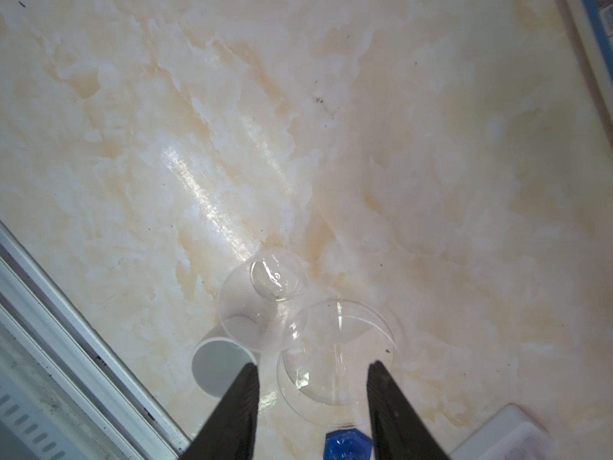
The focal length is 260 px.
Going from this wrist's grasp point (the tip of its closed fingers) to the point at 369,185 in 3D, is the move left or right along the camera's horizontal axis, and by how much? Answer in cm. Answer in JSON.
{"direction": "right", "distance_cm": 4.1}

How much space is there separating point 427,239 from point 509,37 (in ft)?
0.392

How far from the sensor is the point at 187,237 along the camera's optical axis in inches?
7.37

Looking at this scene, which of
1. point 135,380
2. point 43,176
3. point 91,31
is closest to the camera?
point 91,31

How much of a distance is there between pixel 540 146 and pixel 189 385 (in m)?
0.303

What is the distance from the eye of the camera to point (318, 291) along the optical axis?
7.47 inches

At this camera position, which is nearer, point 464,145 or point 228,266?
point 464,145

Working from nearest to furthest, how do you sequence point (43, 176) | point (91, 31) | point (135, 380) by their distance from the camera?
point (91, 31) < point (43, 176) < point (135, 380)

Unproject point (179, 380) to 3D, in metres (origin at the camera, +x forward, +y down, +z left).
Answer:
(0.215, 0.117, 0.106)

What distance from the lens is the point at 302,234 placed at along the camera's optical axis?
0.595 ft

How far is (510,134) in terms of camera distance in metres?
0.159

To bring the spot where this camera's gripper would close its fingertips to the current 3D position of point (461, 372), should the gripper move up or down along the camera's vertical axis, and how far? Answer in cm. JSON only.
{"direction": "down", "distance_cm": 5.3}

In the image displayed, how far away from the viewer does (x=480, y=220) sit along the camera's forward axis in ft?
0.563

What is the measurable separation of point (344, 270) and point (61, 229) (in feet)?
0.686

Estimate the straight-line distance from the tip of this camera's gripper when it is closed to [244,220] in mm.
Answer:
113

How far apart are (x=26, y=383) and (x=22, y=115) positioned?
0.202 m

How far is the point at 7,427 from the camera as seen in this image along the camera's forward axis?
9.10 inches

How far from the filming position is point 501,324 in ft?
0.612

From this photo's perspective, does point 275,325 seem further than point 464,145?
Yes

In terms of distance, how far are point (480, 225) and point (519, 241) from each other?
29 mm

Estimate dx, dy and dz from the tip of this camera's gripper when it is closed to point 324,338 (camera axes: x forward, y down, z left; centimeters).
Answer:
(10.3, 2.7, -1.3)

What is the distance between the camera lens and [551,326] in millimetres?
185

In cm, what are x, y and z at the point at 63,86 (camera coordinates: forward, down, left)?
(16.9, -8.7, 15.7)

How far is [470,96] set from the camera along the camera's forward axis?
0.511ft

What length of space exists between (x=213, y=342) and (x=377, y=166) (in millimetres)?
148

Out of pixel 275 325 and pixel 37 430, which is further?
pixel 37 430

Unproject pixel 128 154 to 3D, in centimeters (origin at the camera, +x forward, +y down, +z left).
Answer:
(17.7, -4.8, 12.0)
